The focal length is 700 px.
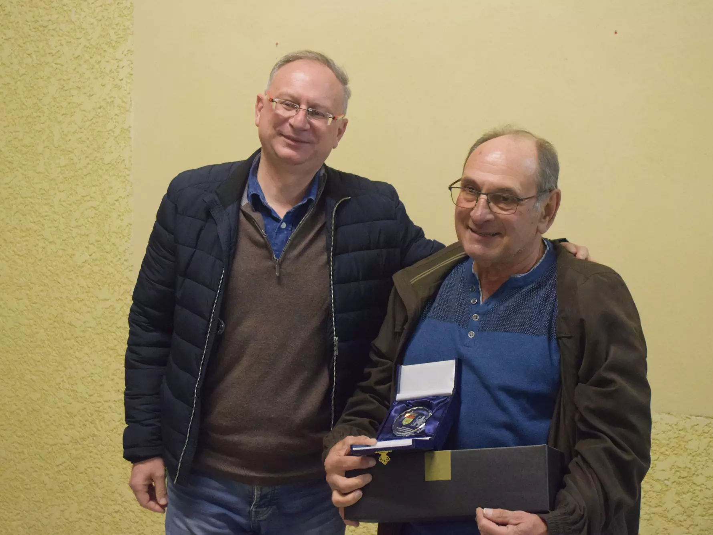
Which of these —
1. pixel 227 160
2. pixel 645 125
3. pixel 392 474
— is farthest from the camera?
pixel 227 160

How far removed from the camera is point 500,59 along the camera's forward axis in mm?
1958

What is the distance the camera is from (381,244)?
5.23 ft

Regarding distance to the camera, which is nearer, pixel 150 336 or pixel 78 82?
pixel 150 336

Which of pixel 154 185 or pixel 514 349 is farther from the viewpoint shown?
pixel 154 185

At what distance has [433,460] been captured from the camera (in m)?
1.16

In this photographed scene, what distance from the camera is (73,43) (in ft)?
8.02

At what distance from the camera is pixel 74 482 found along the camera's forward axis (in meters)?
2.57

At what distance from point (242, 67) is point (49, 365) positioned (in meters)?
1.28

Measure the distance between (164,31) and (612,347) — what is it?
6.03 ft

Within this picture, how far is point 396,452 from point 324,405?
1.23ft

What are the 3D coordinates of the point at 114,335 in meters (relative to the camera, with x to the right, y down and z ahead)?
(-0.85, 0.24, 2.47)

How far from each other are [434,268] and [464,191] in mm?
192

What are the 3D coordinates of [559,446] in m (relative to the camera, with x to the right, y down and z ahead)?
(0.34, 0.30, 1.17)

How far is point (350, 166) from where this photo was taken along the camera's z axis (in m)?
2.15

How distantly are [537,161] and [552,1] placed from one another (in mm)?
854

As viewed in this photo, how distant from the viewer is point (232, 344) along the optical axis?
4.92 feet

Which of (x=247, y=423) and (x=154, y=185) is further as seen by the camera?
(x=154, y=185)

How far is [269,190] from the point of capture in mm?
1552

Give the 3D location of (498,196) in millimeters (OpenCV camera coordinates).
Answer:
(253, -128, 1251)

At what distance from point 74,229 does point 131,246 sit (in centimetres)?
23

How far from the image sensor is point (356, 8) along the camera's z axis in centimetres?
209

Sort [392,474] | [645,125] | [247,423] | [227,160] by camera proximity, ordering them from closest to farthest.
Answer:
[392,474], [247,423], [645,125], [227,160]
